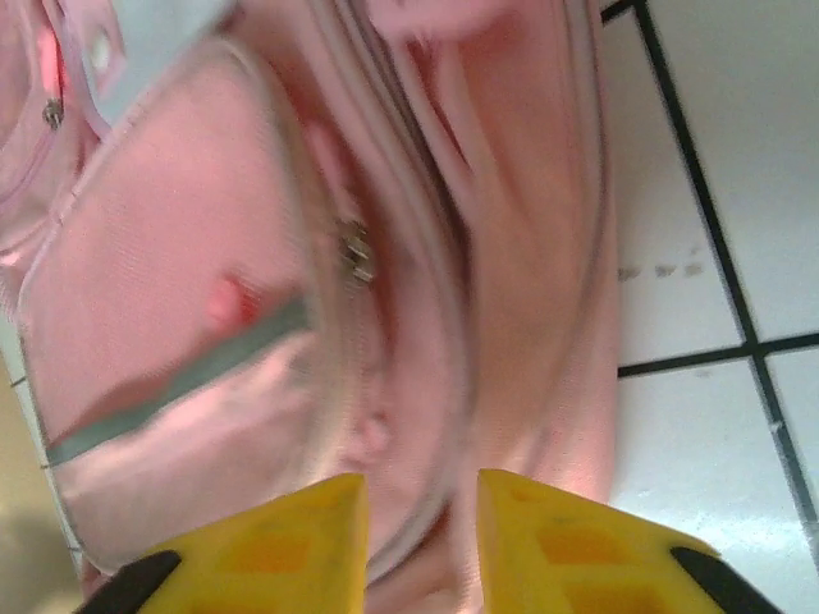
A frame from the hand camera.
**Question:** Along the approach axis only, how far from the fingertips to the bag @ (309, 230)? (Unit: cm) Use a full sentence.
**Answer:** Depth-wise, along the approach, the bag lies in front of the fingers by 5.8 cm.

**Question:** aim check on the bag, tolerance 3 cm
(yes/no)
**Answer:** No

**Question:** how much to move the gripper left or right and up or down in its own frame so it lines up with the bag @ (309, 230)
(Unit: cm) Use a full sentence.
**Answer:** To line the gripper up with the bag @ (309, 230) in its own frame, it should move 2.8 cm left and 3.3 cm up.

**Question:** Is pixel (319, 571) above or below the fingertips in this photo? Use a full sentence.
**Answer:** Pixel (319, 571) appears below the fingertips in the photo.

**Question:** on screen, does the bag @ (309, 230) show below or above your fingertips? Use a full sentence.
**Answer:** In the image, the bag @ (309, 230) is above the fingertips.

